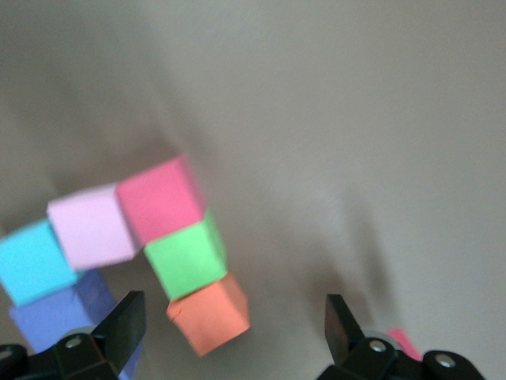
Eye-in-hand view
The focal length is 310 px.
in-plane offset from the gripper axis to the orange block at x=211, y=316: 3.3 cm left, 7.0 cm down.
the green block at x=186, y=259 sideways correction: 5.4 cm left.
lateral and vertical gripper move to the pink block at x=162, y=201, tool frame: 7.3 cm left, 4.5 cm up.
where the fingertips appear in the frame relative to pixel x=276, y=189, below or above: Below.
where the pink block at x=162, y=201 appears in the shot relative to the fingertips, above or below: Above.
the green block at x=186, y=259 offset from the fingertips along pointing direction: 12.1 cm.
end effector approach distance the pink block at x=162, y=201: 11.3 cm.
